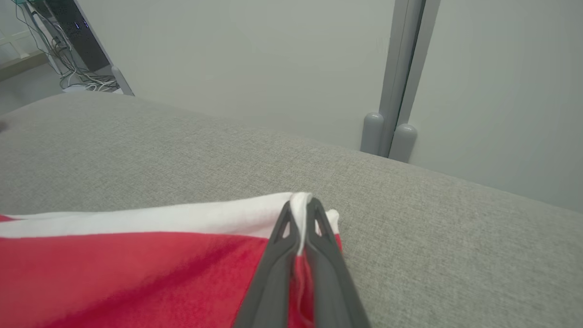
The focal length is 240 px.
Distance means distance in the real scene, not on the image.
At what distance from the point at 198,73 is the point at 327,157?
2.012ft

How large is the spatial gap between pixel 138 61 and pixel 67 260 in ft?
2.829

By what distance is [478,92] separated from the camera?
13.46 inches

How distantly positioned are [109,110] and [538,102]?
57.2cm

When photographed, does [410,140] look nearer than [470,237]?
No

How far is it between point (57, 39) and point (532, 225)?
7.772 ft

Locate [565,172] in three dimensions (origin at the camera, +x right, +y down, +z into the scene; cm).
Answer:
(41.2, 1.1, 32.9)

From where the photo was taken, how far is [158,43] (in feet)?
2.297

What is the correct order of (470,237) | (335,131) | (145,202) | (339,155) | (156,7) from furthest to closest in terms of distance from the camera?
1. (156,7)
2. (335,131)
3. (339,155)
4. (145,202)
5. (470,237)

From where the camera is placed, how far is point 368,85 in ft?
1.470

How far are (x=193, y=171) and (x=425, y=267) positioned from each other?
0.574ft

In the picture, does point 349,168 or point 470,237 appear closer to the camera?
point 470,237

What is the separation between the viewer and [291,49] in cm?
48.6

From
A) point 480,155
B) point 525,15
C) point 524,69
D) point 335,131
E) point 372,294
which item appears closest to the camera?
point 372,294

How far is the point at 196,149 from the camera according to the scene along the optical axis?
8.76 inches

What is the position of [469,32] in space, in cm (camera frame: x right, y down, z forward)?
(23.3, -17.2, 31.1)

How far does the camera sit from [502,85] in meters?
0.320

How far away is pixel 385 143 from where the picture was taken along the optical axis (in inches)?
19.54

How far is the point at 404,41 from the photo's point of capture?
1.235 ft

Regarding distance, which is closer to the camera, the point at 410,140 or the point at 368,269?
the point at 368,269

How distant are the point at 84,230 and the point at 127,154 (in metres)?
0.104

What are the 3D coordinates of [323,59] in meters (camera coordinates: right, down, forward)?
(0.061, -0.196, 0.463)

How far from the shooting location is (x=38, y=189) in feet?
0.636
